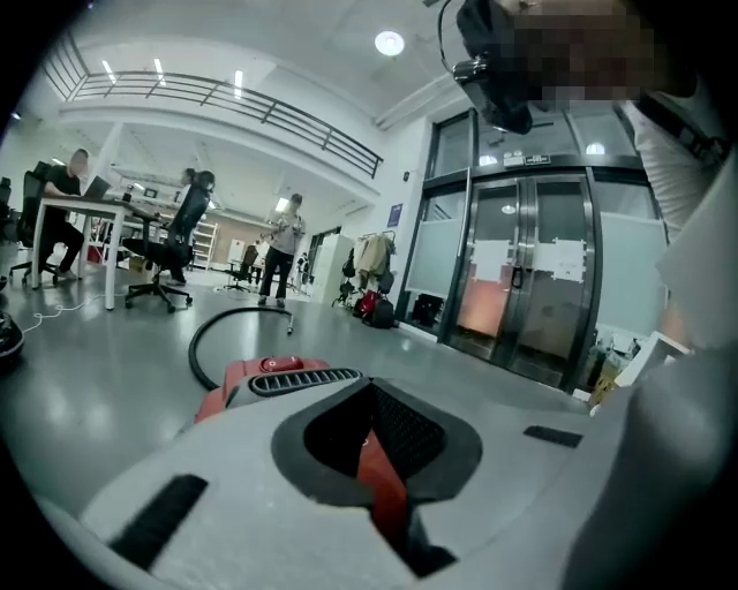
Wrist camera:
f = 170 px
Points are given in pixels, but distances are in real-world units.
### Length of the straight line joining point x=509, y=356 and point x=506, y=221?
1.7 meters

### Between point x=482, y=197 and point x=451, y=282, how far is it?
1.4 meters

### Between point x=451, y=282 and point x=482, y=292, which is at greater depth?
point x=451, y=282

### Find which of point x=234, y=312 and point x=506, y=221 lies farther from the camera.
point x=506, y=221

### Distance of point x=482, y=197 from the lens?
2.1 meters

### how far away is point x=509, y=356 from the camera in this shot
1.6 meters

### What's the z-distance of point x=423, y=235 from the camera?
2.9 meters

